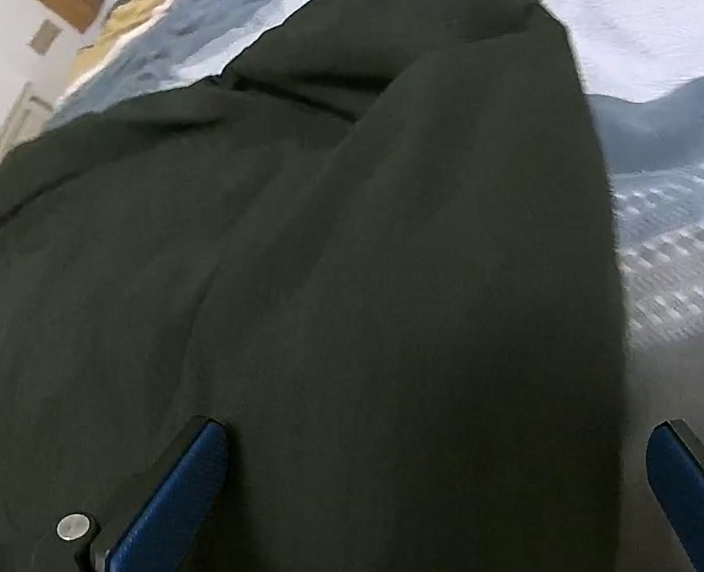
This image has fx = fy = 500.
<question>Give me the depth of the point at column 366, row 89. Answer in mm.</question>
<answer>Looks like 146 mm.</answer>
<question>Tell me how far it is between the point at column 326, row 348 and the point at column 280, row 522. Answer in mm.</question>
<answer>40 mm or so.</answer>
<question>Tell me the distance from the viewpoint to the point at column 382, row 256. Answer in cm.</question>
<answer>Its depth is about 11.0 cm.</answer>
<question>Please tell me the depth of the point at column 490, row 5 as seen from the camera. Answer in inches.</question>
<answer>Its depth is about 4.9 in.</answer>
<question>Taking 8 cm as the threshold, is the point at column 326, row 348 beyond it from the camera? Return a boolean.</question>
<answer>true</answer>
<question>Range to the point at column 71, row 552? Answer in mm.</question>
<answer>About 64 mm from the camera.</answer>
